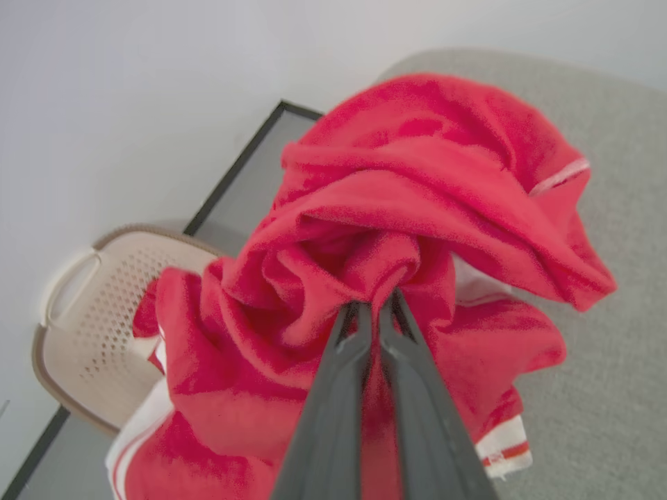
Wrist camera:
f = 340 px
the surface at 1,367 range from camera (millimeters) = 485
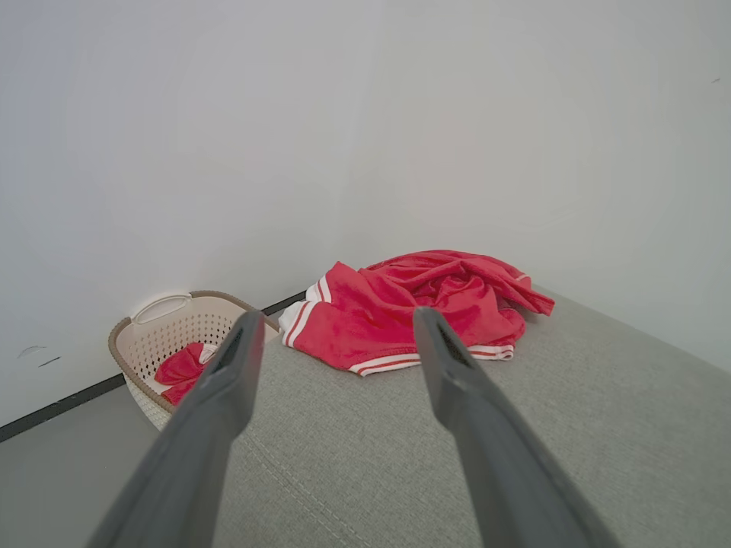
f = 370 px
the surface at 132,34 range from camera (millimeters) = 452
